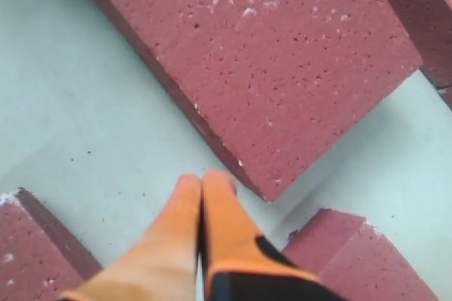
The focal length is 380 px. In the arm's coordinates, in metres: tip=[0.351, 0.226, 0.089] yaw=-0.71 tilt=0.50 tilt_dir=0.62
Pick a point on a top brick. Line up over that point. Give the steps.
Top brick: at (272, 34)
Where the gripper would land: (176, 179)
Error right in the picture ≈ 0.043 m
Error up in the picture ≈ 0.076 m
Picture right, in the arm's axes = (cos(yaw), sin(yaw)) = (cos(-0.71), sin(-0.71)) = (0.758, -0.652)
Picture up, in the arm's axes = (-sin(yaw), cos(yaw)) = (0.652, 0.758)
Move = error right * picture right + error up * picture up = 0.043 * (0.758, -0.652) + 0.076 * (0.652, 0.758) = (0.082, 0.030) m
New position = tip + move = (0.351, 0.226) + (0.082, 0.030) = (0.433, 0.256) m
Distance to move = sqrt(0.082^2 + 0.030^2) = 0.087 m
Lined up before the move (within 0.02 m)? 0.087 >= 0.02, so no
